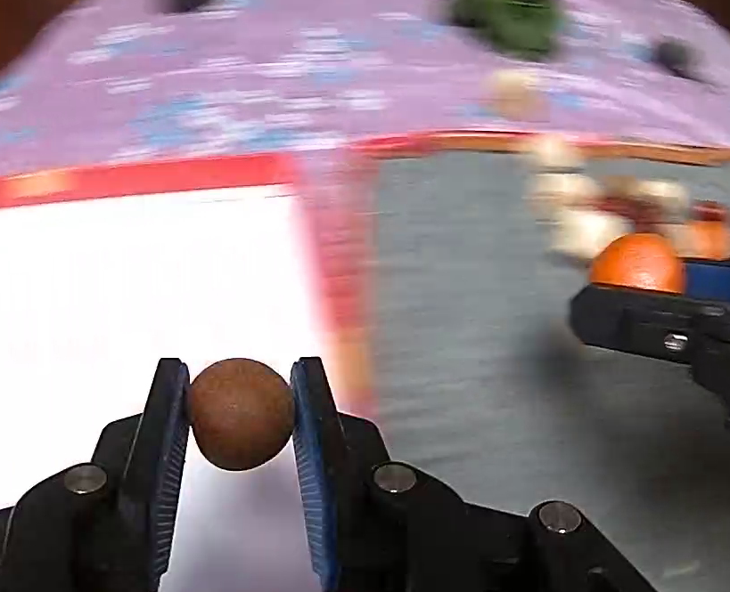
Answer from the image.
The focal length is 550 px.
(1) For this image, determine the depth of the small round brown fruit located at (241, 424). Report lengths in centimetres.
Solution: 10.9
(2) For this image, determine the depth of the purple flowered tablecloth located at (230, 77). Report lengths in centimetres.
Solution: 39.7
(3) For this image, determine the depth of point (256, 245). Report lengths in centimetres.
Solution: 26.5
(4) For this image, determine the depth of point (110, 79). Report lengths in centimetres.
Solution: 38.9
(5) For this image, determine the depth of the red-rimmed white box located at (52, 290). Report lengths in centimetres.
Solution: 22.9
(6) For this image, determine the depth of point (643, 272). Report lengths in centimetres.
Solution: 15.9
